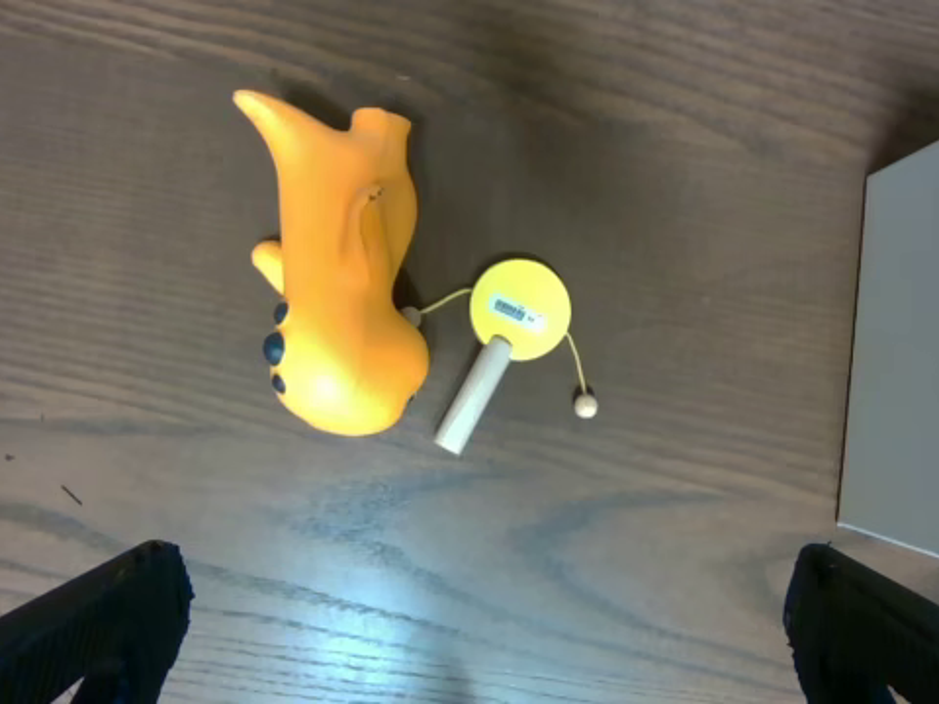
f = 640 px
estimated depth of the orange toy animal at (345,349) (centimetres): 25.2
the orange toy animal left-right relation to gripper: left
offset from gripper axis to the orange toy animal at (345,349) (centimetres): left 5.2, down 3.7
